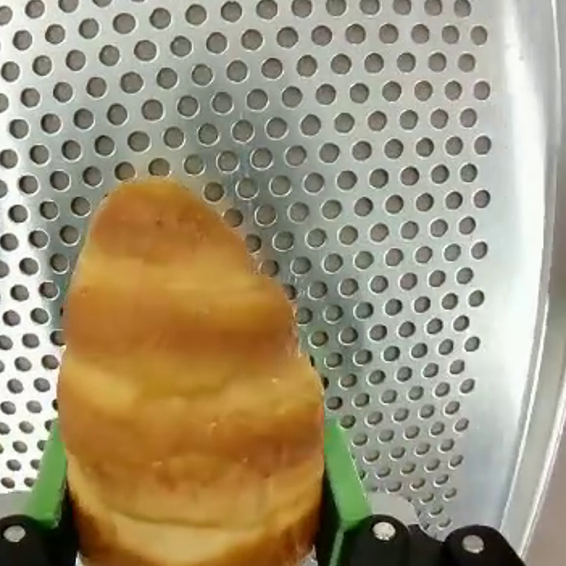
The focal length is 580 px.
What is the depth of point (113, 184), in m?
0.139
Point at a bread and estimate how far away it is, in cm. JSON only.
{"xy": [192, 415], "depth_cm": 10.3}
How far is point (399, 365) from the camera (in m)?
0.156
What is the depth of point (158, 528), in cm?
10.4
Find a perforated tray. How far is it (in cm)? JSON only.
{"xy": [358, 65], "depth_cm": 12.7}
